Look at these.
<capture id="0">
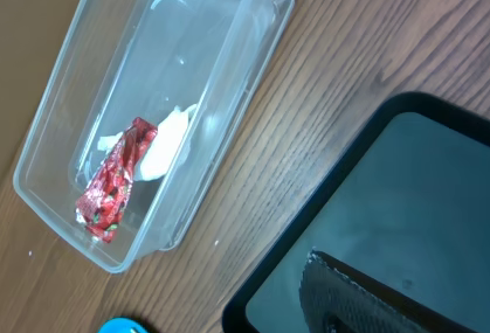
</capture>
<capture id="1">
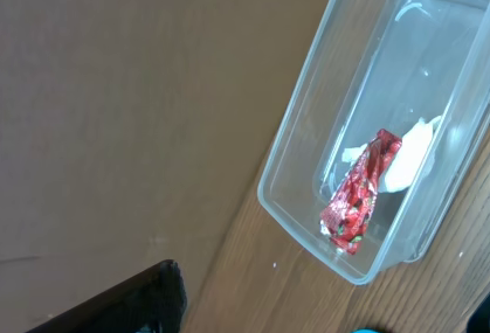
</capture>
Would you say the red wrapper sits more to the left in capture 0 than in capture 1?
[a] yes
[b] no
[a] yes

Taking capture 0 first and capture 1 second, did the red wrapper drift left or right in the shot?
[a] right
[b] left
[a] right

